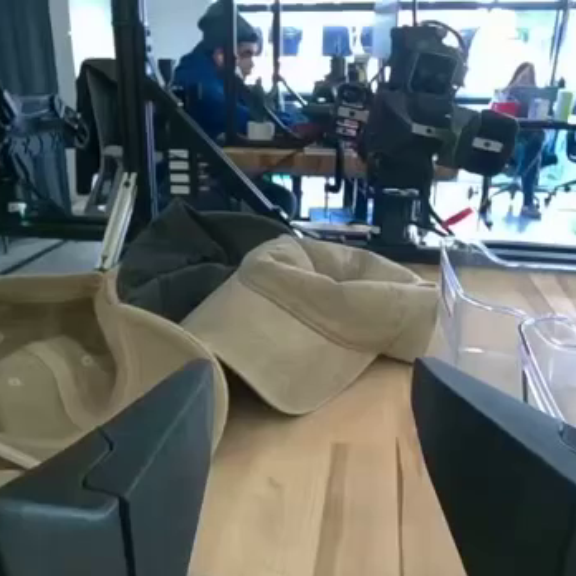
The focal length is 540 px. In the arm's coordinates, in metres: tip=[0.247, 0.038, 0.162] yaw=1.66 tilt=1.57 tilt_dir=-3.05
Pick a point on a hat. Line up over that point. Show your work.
Hat: at (318, 307)
Going straight down, the gripper lands: below the picture
Gap right in the picture ≈ 0.022 m
Gap up in the picture ≈ 0.341 m
Picture right, in the arm's axes = (cos(yaw), sin(yaw)) = (cos(1.66), sin(1.66)) = (-0.089, 0.996)
Picture up, in the arm's axes = (-sin(yaw), cos(yaw)) = (-0.996, -0.089)
Move = gap right × picture right + gap up × picture up = 0.022 × (-0.089, 0.996) + 0.341 × (-0.996, -0.089) = (-0.342, -0.008) m
Goal = tip + move = (0.247, 0.038) + (-0.342, -0.008) = (-0.095, 0.030) m
Distance to move = √((-0.342)² + (-0.008)²) = 0.342 m
Lined up before the move (within 0.02 m)? 0.342 ≥ 0.02, so no
